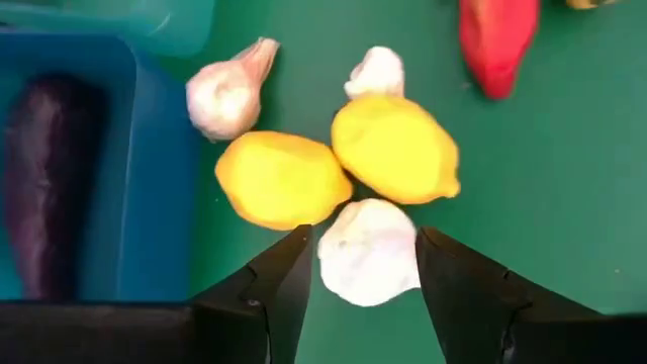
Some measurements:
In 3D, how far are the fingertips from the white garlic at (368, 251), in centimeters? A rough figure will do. 4 centimeters.
